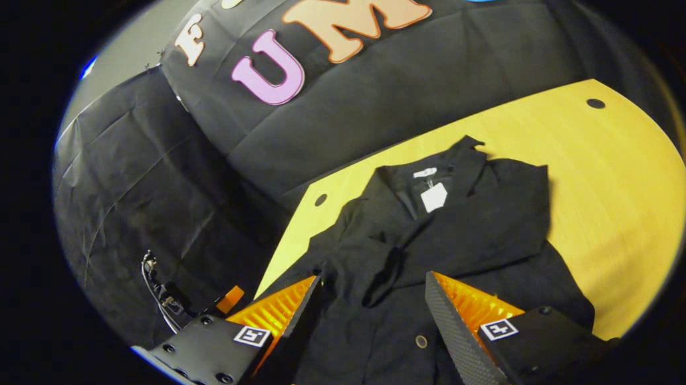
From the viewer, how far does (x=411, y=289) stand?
267 mm

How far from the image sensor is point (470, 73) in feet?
1.457

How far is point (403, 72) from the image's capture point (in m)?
0.519

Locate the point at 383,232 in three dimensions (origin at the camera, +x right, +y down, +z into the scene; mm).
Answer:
(67, 75, 356)

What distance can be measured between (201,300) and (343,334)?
0.762m

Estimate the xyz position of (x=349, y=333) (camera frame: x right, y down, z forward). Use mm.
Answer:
(4, 240, 266)

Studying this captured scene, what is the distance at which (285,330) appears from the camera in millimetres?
78

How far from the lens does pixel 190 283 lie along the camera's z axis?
0.671m

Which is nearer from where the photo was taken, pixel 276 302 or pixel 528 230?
pixel 276 302

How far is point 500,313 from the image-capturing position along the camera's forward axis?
0.069 metres

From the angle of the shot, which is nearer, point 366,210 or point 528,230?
point 528,230

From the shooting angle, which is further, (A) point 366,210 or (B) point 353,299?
(A) point 366,210

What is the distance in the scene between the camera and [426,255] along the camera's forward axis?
275 mm

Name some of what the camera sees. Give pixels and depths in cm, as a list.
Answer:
- black jacket (450, 232): 26.9 cm

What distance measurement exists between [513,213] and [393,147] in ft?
1.494

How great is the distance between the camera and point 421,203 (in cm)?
37.2

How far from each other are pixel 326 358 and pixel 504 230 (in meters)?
0.337

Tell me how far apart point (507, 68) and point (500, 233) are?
544mm
